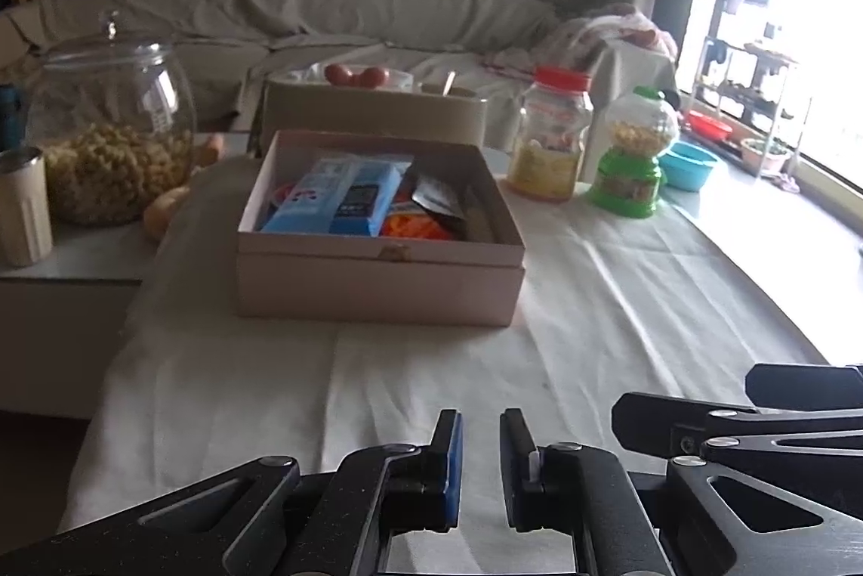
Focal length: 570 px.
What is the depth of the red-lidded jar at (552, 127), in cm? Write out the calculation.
Real size ~ 14.8 cm
Edge pixels: (539, 198), (564, 70)
Size in the image = sqrt((564 - 539)**2 + (198 - 70)**2) = 130 px
Depth = focal length * real size / size in the image = 570 * 14.8 / 130 = 64.9 cm
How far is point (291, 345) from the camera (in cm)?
36.1
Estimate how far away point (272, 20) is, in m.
1.87
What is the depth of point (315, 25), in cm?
193.9
